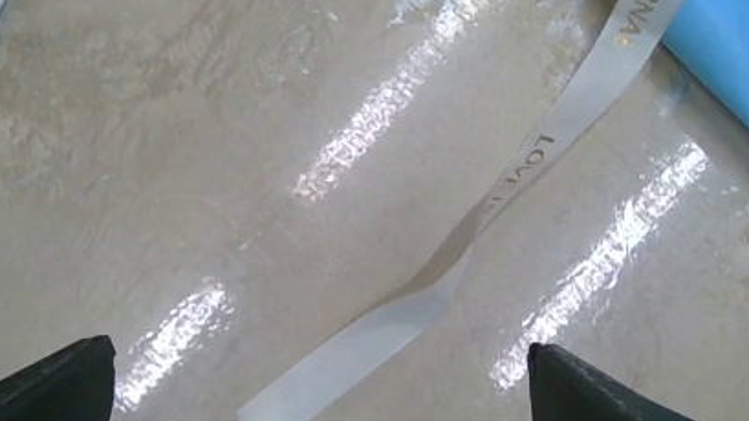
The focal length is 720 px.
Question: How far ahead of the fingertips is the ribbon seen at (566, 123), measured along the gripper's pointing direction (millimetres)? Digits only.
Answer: 194

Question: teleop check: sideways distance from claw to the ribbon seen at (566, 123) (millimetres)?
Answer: 112 right

